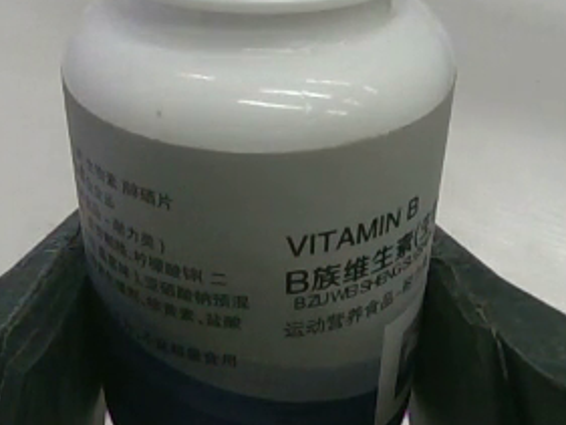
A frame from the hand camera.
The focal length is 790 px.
**So how far away from us is the point at (180, 103) in this picture?**
82 millimetres

**Is the point at (474, 107) out past 700 millimetres from the camera? True or false?**
false

**Estimate depth: the point at (510, 244).**
402 millimetres

**Please tell me the depth of the point at (548, 347) as seen from the camera.**
85 millimetres

**Which of these is closer to the viewer: the point at (405, 9) or the point at (59, 148)?**
the point at (405, 9)

